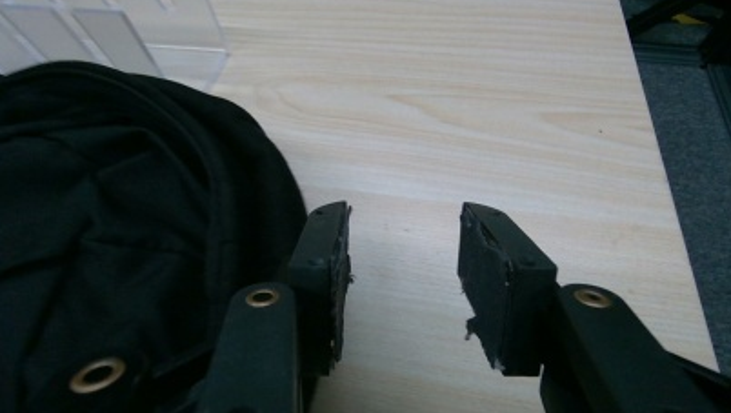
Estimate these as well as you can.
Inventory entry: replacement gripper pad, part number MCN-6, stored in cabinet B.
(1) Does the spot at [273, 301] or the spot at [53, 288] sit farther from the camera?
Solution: spot at [53, 288]
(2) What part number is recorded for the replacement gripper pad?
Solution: The recorded part number is MCN-6.
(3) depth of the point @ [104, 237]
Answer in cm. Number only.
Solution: 13.1
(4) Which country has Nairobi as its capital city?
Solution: Kenya
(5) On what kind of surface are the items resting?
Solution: A light wood-grain tabletop
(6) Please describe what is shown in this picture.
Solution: The open black jaws of a gripper are positioned above a light wood-grain surface, with a black fabric item on the left and a clear slotted plastic object behind it.
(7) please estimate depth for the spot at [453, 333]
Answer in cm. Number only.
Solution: 15.9
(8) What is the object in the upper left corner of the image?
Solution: A clear plastic rack with slots
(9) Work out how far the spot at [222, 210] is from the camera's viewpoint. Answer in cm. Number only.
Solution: 12.3
